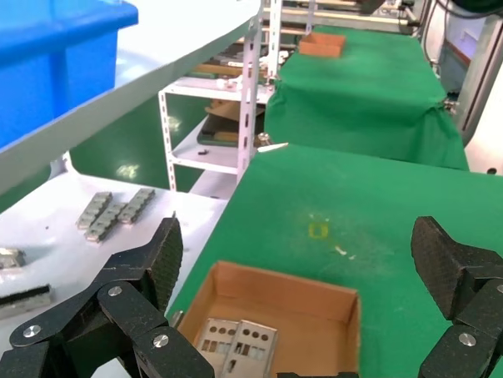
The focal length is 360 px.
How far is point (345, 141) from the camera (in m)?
1.308
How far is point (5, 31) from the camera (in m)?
0.175
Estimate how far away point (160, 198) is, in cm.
81.4
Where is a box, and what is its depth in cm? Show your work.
Position in the image: (322, 45)
Edge pixels: (300, 42), (342, 47)
Size in pixels = √((342 − 300)² + (47 − 42)²) = 42 px
Physical size ≈ 17.6 cm
Depth = focal length × physical size / size in pixels = 360 × 17.6 / 42 = 150.9 cm
